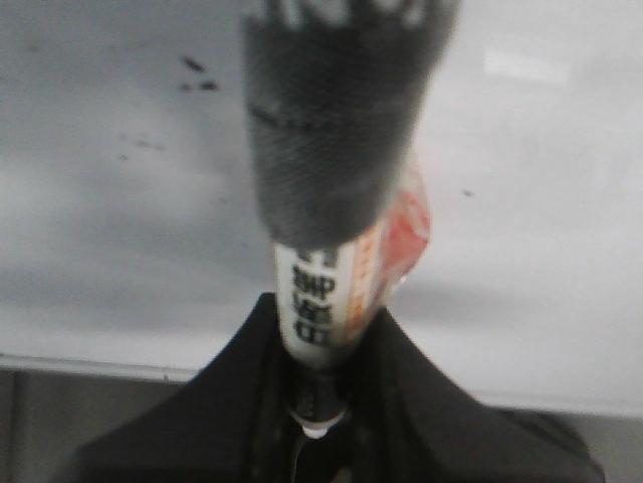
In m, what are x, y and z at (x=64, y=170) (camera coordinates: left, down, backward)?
(0.055, -0.010, -0.107)

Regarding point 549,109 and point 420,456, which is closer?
point 420,456

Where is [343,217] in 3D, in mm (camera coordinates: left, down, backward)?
(-3, 0, -64)

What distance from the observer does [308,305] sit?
3.14 inches

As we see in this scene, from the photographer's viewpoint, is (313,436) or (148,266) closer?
(313,436)

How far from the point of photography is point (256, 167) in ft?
0.21

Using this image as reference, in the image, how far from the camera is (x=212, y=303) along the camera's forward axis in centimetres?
16.5

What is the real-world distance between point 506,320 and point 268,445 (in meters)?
0.11

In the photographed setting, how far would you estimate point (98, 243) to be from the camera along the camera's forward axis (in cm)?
13.3

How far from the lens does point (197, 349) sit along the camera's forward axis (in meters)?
0.20

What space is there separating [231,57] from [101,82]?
0.02 metres

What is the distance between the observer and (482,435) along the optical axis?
6.5cm

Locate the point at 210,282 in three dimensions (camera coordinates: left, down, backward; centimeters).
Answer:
(3.4, 1.9, -15.2)

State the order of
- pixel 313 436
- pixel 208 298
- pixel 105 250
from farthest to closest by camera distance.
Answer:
pixel 208 298 → pixel 105 250 → pixel 313 436

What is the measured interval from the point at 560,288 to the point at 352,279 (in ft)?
0.30

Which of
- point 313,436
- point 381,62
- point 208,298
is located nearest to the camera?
point 381,62

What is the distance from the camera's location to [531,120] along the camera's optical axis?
0.09 metres

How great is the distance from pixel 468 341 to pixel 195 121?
134mm

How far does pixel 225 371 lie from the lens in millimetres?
80

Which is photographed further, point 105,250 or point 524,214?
point 105,250

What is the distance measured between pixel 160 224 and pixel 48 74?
0.155 ft

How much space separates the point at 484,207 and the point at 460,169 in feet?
0.05

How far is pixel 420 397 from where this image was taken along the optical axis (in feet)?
0.24
